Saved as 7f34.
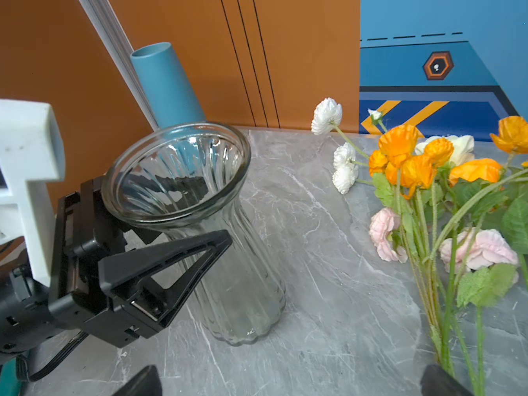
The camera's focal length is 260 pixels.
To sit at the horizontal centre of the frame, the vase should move right.
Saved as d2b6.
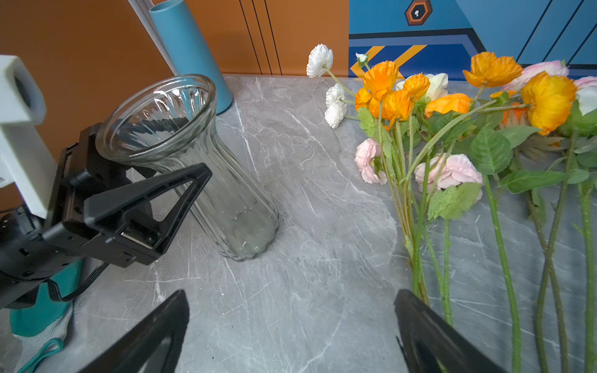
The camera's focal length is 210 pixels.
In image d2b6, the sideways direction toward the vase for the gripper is left.
